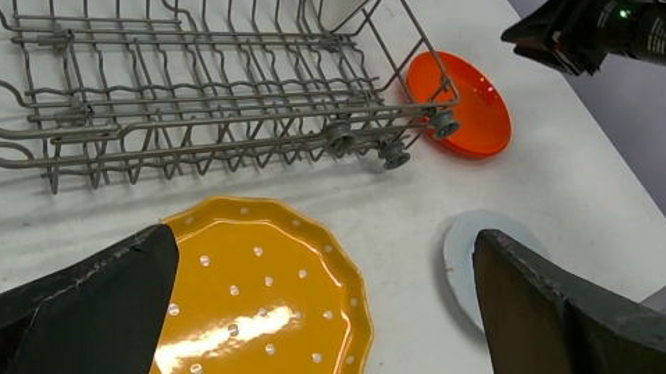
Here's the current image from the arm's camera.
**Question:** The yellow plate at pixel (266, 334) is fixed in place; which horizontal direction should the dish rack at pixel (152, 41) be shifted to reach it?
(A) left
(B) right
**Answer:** B

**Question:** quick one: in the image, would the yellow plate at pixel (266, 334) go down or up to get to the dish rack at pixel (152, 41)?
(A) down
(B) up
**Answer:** B

